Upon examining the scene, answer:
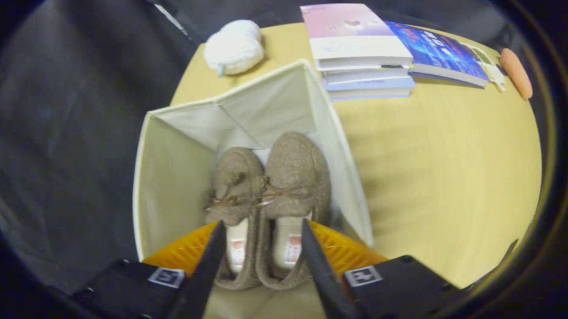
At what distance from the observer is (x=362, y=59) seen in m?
0.25

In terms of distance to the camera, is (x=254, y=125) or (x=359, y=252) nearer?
(x=359, y=252)

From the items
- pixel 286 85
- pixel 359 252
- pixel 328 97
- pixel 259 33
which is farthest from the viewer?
pixel 259 33

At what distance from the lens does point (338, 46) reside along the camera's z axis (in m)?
0.25

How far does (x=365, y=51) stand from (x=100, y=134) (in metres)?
0.59

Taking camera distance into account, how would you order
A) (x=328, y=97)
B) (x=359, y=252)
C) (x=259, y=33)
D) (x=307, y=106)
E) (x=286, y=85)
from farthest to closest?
(x=259, y=33)
(x=307, y=106)
(x=286, y=85)
(x=328, y=97)
(x=359, y=252)

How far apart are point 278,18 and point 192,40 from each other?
36.8 centimetres

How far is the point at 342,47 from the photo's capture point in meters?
0.25

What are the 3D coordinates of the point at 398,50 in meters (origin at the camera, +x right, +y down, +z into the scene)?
(0.190, -0.195, 0.228)

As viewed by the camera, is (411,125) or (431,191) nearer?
(431,191)

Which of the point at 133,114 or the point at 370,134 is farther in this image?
the point at 133,114

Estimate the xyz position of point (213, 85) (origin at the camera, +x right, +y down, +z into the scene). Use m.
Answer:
(-0.175, -0.212, 0.435)

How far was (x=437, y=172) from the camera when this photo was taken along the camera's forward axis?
9.97 inches

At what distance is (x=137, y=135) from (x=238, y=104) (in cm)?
42.0

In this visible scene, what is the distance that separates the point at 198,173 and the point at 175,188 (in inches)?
2.31

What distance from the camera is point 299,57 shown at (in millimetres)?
398

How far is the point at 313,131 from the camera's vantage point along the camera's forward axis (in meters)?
0.30

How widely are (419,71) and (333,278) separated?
38.3 centimetres

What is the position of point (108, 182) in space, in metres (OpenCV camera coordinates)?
(-0.424, 0.072, 0.335)

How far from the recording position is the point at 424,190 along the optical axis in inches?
9.93

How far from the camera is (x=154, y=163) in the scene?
0.648 feet

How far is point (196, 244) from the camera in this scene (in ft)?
0.33

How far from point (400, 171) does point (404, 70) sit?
19.4 centimetres
